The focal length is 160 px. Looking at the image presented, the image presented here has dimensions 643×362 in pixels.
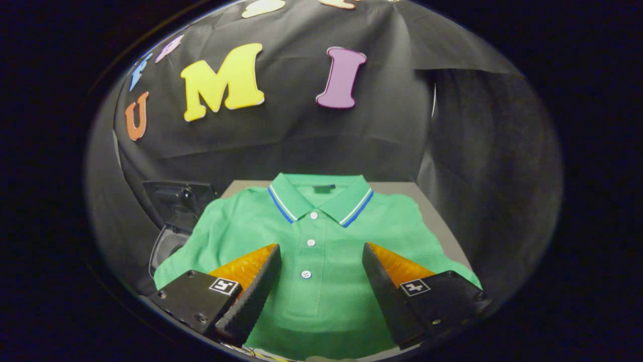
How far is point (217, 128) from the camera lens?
0.492 metres

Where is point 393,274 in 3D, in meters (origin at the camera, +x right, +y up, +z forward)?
(0.045, -0.070, 0.085)

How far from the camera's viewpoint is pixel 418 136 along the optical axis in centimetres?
51.4

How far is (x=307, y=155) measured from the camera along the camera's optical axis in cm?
63.0

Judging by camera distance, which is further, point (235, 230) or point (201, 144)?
point (201, 144)

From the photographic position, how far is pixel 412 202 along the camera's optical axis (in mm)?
194

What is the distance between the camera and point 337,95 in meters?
0.499

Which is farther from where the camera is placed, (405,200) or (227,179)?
(227,179)

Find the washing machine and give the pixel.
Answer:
(168, 244)

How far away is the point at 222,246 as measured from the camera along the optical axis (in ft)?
0.448

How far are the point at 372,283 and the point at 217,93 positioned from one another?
2.287ft

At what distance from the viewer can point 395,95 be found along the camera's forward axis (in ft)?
1.524

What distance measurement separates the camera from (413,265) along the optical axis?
9.2 centimetres

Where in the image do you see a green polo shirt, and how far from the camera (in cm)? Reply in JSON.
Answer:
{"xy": [321, 236], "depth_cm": 15.7}

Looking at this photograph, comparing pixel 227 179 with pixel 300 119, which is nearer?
pixel 300 119

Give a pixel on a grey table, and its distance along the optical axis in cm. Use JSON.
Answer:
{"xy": [432, 211], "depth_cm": 19.2}

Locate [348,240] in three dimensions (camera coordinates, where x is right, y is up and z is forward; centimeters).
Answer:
(2.2, -6.6, 15.4)

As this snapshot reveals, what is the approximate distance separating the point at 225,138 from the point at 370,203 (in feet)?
1.977

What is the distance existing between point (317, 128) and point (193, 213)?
52.8cm

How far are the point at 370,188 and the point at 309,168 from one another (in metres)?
0.463
